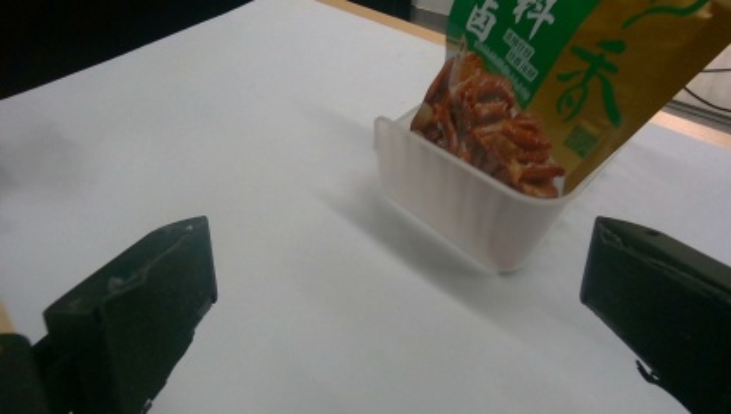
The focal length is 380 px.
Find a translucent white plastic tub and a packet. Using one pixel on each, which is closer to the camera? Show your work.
Translucent white plastic tub: pixel (493, 219), depth ≈ 22.0 cm
Packet: pixel (564, 69), depth ≈ 19.5 cm
Comparison: 19.5 < 22.0
Answer: packet
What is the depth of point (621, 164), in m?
0.332
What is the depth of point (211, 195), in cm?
32.8
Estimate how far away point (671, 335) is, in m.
0.065
